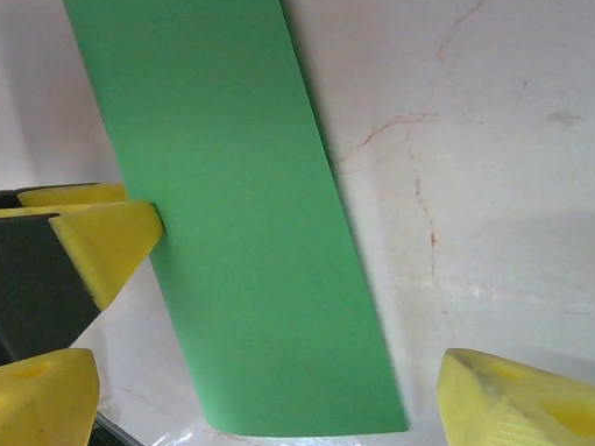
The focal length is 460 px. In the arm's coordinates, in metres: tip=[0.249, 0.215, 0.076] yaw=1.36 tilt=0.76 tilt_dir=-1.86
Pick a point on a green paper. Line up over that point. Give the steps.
Green paper: at (175, 11)
Spot straight below the gripper: (418, 258)
Gap right in the picture ≈ -0.093 m
Gap up in the picture ≈ 0.067 m
Picture right, in the arm's axes = (cos(yaw), sin(yaw)) = (cos(1.36), sin(1.36)) = (0.209, 0.978)
Picture up, in the arm's axes = (-sin(yaw), cos(yaw)) = (-0.978, 0.209)
Move = gap right × picture right + gap up × picture up = -0.093 × (0.209, 0.978) + 0.067 × (-0.978, 0.209) = (-0.085, -0.077) m
Target = tip + move = (0.249, 0.215) + (-0.085, -0.077) = (0.164, 0.138) m
Length of the move = √((-0.085)² + (-0.077)²) = 0.115 m
Lined up already (within 0.02 m)? 0.115 ≥ 0.02, so no
